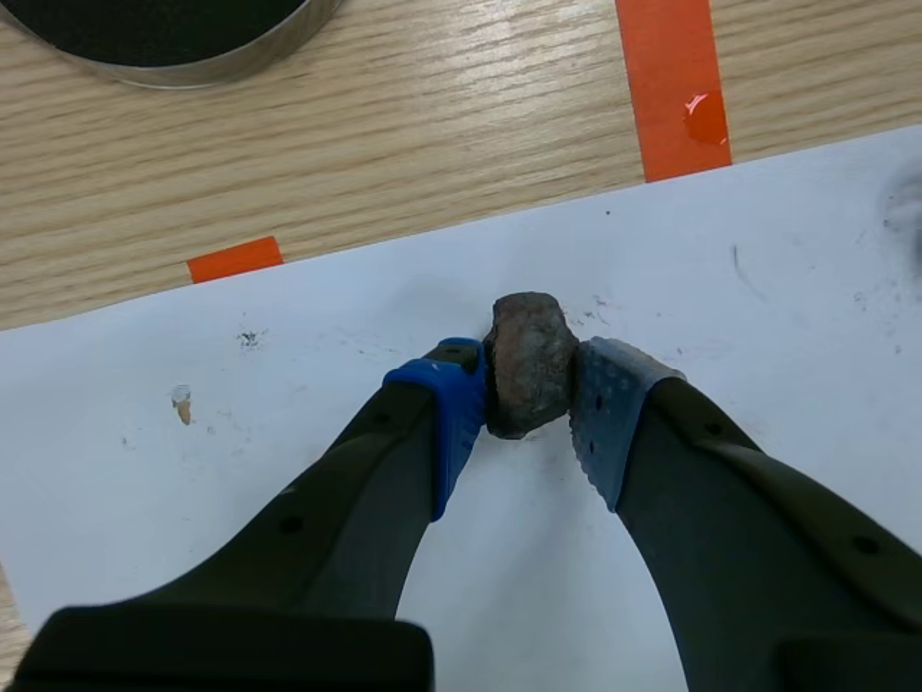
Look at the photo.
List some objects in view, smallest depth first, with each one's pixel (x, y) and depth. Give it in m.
1. round black metal container: [172, 43], 0.106 m
2. orange tape strip: [672, 62], 0.123 m
3. orange tape strip: [264, 253], 0.123 m
4. white paper sheet: [139, 437], 0.128 m

